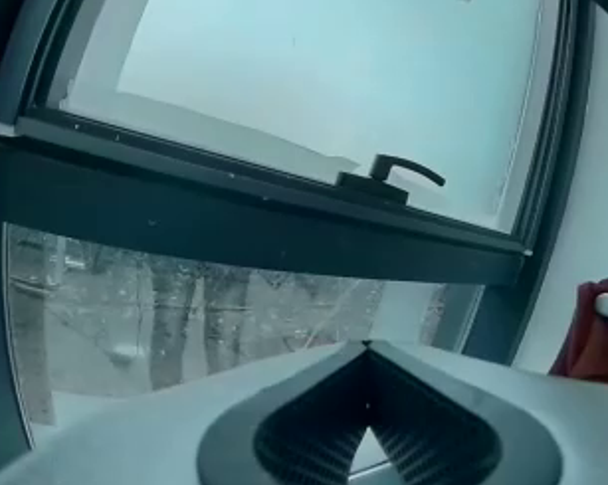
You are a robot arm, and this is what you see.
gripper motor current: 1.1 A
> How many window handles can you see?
There is one window handle.
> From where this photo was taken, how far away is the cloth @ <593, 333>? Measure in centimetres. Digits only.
23.1
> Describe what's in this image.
A tilted wrist-camera view of a dark-framed window with a frosted upper pane and tree trunks visible through the lower pane, with part of the gripper at the bottom and something dark red at the right edge.
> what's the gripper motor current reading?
1.1 A
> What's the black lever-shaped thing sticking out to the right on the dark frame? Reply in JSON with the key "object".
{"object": "window handle"}
